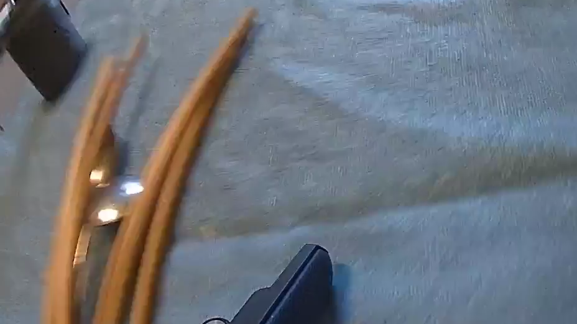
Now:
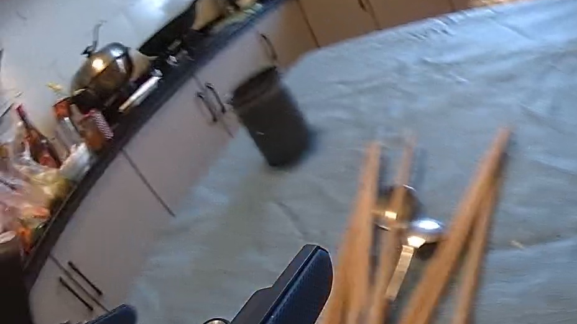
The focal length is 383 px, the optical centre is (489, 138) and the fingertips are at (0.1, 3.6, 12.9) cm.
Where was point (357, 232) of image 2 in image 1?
[66, 197]
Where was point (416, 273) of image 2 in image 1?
[102, 269]
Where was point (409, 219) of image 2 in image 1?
[113, 177]
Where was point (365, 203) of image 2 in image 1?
[78, 151]
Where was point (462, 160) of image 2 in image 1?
[186, 73]
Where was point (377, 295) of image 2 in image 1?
[67, 299]
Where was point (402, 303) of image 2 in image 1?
[90, 316]
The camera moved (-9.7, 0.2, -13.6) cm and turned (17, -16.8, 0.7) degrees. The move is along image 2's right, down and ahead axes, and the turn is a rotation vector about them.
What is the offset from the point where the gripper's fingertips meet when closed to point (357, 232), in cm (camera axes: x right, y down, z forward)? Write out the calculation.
Match in image 1: (66, 197)
Lens distortion: too large to triangulate
Depth ≈ 30.6 cm
Right of the camera ≈ -11.3 cm
Down from the camera ≈ 8.1 cm
From the fingertips = (right, down, depth) − fingertips = (-11.3, 8.1, 30.6) − (0.1, 3.6, 12.9) = (-11.4, 4.5, 17.7) cm
Between the fingers? no
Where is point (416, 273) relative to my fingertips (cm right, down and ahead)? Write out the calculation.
Match in image 1: (102, 269)
Lens distortion: too large to triangulate
Depth ≈ 27.0 cm
Right of the camera ≈ -5.4 cm
Down from the camera ≈ 10.1 cm
From the fingertips = (right, down, depth) − fingertips = (-5.4, 10.1, 27.0) − (0.1, 3.6, 12.9) = (-5.5, 6.5, 14.1) cm
Between the fingers? no
